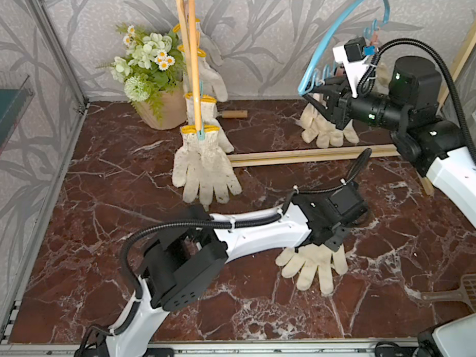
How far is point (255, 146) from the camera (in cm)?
111.0
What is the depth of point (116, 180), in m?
1.035
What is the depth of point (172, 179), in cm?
82.2
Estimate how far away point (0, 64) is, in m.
0.881
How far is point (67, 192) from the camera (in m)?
1.014
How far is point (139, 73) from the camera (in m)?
0.922
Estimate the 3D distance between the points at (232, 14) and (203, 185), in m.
0.491
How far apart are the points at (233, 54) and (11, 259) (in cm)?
79.4
